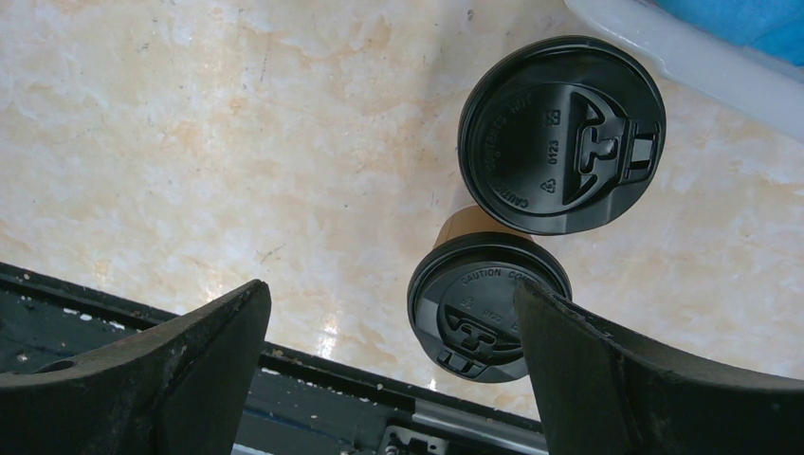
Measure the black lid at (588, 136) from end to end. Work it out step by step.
Physical size ≈ 8.4 cm
Edge pixels: (459, 136), (664, 136)
Size in the image = 664 − 459 = 205 px
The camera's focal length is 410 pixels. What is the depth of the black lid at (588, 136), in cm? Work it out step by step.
Depth = focal length × physical size ÷ size in the image = 410 × 8.4 ÷ 205 = 16.8 cm
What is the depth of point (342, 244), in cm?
32.6
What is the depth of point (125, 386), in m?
0.070
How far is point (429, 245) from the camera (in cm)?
31.6
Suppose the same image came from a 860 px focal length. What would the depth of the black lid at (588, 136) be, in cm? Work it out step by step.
Depth = focal length × physical size ÷ size in the image = 860 × 8.4 ÷ 205 = 35.2 cm
